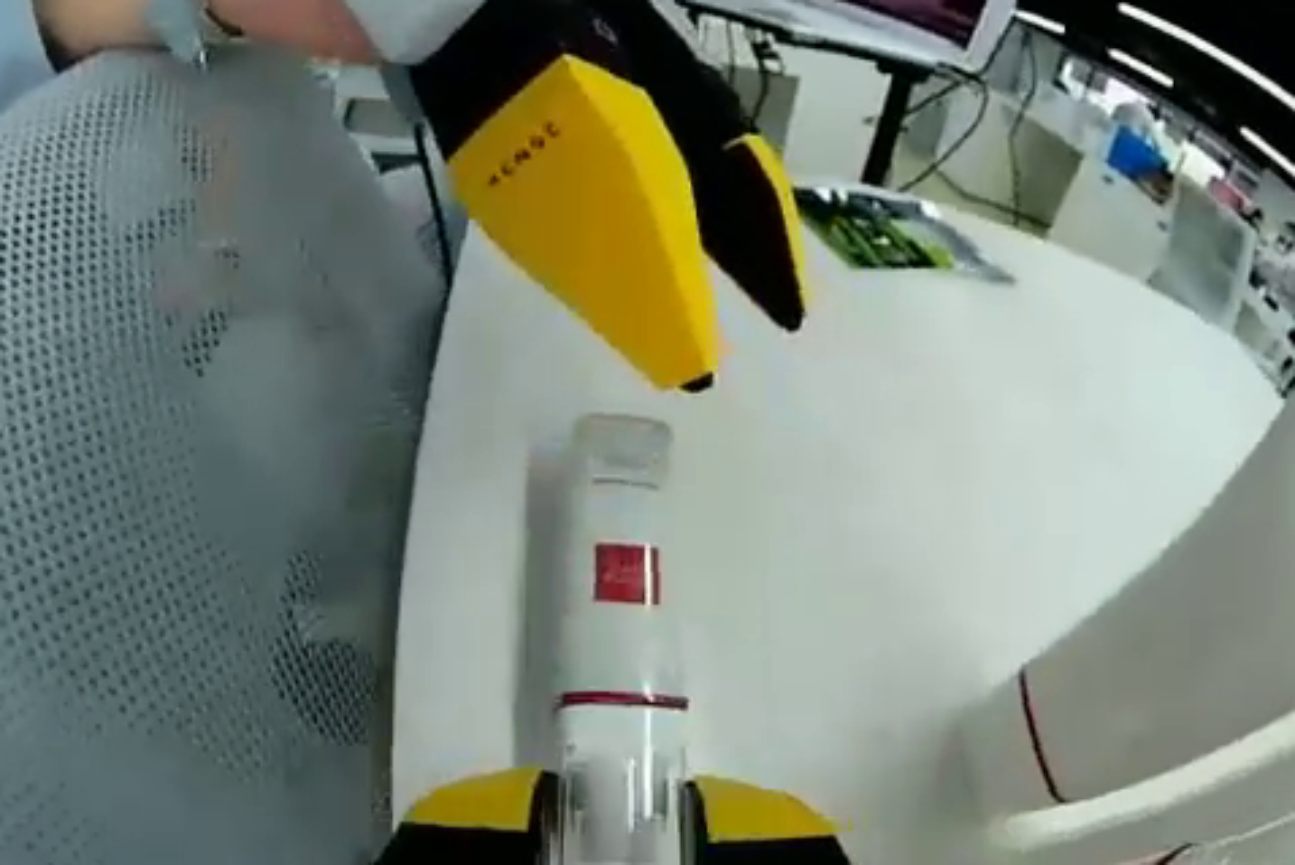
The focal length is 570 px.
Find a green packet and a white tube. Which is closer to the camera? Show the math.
Green packet: pixel (879, 229), depth ≈ 33.0 cm
White tube: pixel (621, 662), depth ≈ 11.7 cm
Depths: 11.7 < 33.0
Closer: white tube
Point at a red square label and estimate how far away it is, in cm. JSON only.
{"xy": [627, 568], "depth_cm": 12.9}
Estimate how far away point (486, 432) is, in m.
0.19
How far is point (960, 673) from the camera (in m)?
0.15
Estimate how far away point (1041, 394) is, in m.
0.25
